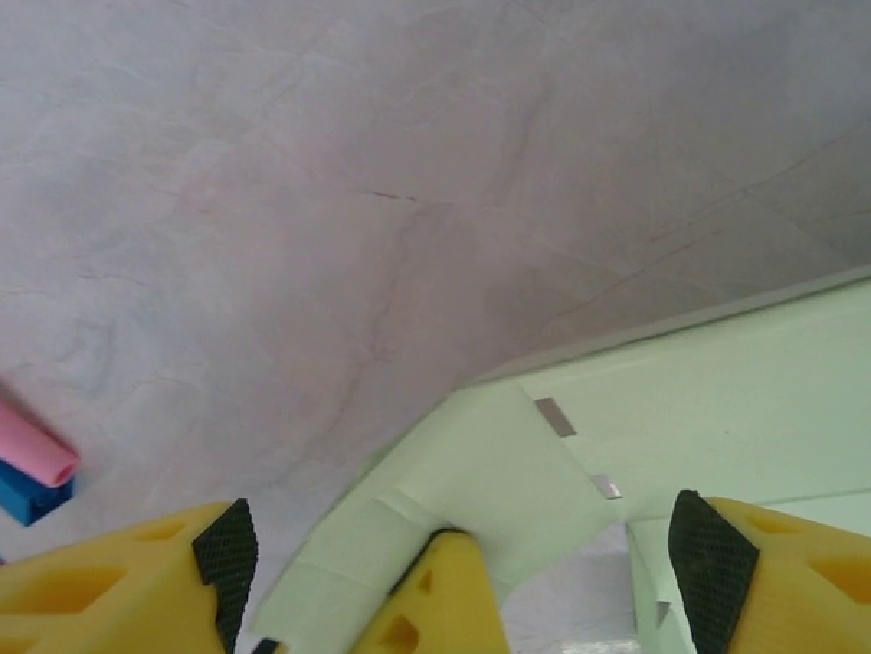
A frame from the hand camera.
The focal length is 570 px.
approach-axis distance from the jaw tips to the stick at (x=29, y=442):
21 centimetres
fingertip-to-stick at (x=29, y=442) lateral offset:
27 centimetres to the left
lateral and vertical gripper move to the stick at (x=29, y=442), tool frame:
27 centimetres to the left; 16 centimetres down
